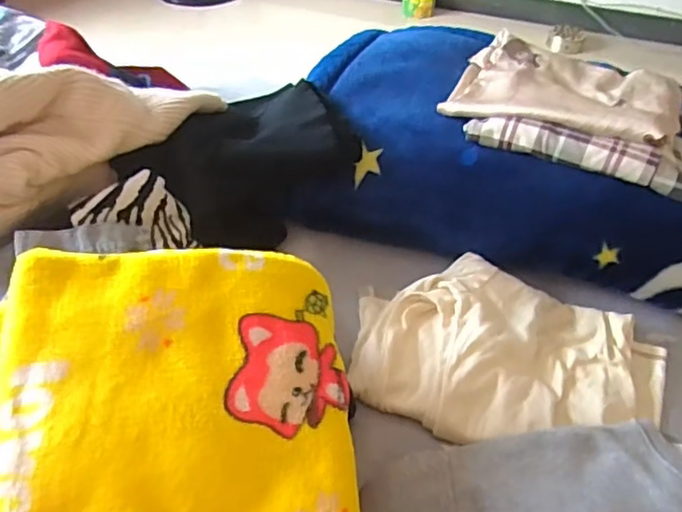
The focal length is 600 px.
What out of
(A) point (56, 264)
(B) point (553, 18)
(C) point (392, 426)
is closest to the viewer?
(A) point (56, 264)

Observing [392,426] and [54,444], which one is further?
[392,426]

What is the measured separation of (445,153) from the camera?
77.4 centimetres

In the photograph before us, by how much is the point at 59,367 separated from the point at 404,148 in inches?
19.10

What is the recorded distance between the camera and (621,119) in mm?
698

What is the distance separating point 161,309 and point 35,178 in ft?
1.048

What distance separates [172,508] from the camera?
435 mm

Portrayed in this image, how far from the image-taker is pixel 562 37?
7.858 ft

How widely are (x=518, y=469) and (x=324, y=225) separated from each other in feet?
1.454

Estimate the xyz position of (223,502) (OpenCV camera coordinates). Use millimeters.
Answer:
(-86, 182, 443)

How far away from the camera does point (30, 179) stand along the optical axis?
710mm

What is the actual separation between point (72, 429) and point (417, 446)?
0.340 meters

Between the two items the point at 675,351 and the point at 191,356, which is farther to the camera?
the point at 675,351

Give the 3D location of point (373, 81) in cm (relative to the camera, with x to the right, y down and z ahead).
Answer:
(4.7, -25.1, 86.1)

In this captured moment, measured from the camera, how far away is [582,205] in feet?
2.378

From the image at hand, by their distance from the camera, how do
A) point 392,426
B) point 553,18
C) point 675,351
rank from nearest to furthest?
point 392,426 → point 675,351 → point 553,18

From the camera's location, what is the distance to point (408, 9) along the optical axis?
259.9cm

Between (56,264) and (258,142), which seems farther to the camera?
(258,142)

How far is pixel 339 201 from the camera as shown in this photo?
2.665 ft

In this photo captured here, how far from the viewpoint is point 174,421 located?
46.4 cm

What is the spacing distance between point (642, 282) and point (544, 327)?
141 millimetres

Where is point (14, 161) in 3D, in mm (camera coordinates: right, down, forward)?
(-370, -107, 698)

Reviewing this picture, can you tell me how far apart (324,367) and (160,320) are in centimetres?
14.4
